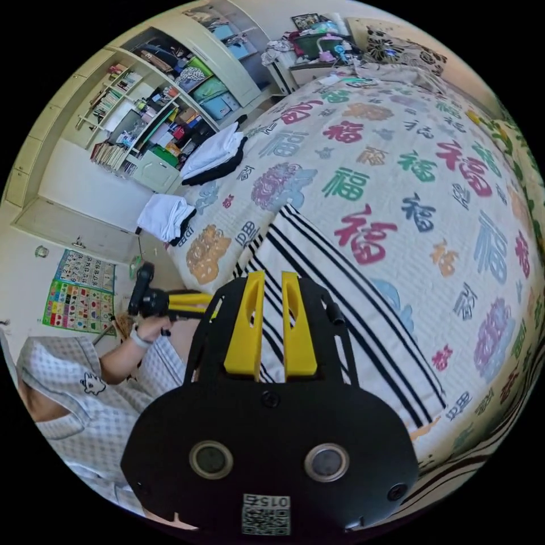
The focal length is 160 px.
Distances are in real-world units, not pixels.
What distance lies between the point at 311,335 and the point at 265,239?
13.61 inches

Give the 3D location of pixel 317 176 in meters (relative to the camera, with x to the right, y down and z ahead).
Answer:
(0.118, -0.266, 0.364)

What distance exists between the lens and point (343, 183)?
328 millimetres

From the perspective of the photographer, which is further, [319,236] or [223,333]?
[319,236]

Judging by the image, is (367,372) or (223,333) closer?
(223,333)

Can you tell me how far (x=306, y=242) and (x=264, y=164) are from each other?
335 mm

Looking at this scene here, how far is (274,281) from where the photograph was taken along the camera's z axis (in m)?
0.36

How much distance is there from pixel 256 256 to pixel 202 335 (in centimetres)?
33.6

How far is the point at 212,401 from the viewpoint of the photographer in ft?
0.14

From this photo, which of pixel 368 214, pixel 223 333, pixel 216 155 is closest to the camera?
pixel 223 333

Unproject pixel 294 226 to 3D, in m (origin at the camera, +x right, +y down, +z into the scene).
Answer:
(0.052, -0.118, 0.364)

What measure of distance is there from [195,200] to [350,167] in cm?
61.7

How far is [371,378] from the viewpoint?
0.761 ft

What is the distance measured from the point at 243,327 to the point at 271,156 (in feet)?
1.90

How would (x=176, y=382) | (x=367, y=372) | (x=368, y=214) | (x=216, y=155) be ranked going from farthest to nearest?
(x=216, y=155), (x=176, y=382), (x=368, y=214), (x=367, y=372)

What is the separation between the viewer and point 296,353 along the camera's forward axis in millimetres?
65

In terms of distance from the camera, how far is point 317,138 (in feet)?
1.28

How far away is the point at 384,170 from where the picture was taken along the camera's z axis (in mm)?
282

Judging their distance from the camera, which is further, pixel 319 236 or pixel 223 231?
pixel 223 231

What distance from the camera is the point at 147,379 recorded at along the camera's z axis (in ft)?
1.07

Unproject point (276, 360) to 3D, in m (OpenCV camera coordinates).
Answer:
(0.008, 0.183, 0.321)

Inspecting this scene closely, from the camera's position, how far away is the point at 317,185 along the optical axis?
14.10 inches

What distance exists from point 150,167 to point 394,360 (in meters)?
2.64
